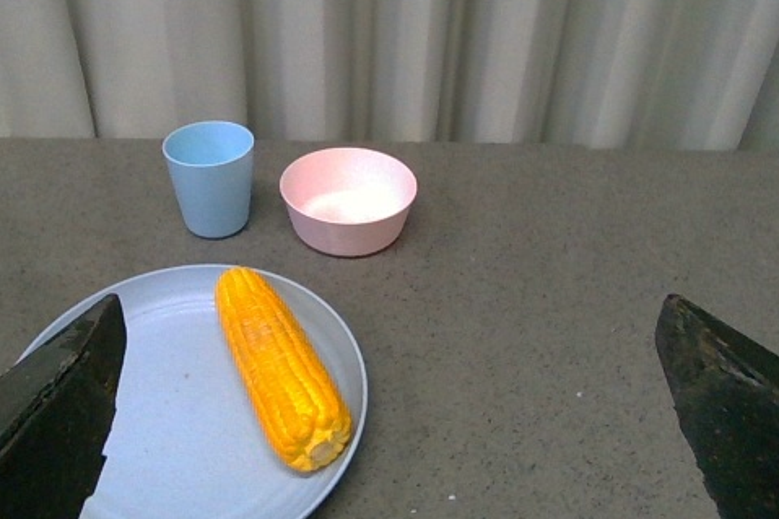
Q1. Does the corn measure less than 2 centimetres from side to side?
A1. No

Q2. Between the corn @ (301, 410) and the plate @ (192, 475), how far is it? [cm]
A2. Going straight from the plate @ (192, 475) to the corn @ (301, 410) covers 7.9 centimetres.

Q3. What's the depth of the corn in this frame? [cm]
A3. The distance between the lens and the corn is 35.7 centimetres.

Q4. From this vantage point, how far off is the plate? [cm]
A4. From the lens, the plate is about 37.3 centimetres away.

